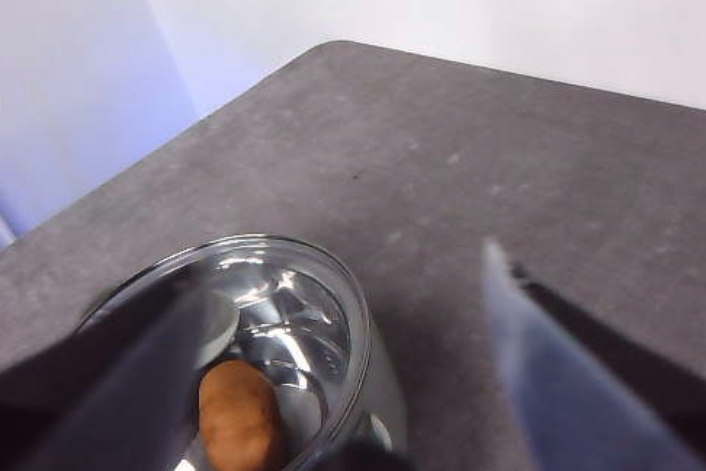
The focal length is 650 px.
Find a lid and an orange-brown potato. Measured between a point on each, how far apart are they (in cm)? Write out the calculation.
Lid: at (289, 310), depth ≈ 53.5 cm
Orange-brown potato: at (238, 425), depth ≈ 44.0 cm
Gap in the image plane ≈ 5.8 cm
Depth gap = 53.5 - 44.0 = 9.5 cm
Distance = sqrt(gap in the image plane^2 + depth gap^2) = sqrt(5.8^2 + 9.5^2) = 11.1 cm
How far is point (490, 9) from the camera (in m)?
0.881
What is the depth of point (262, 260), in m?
0.519
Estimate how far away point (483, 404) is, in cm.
51.8
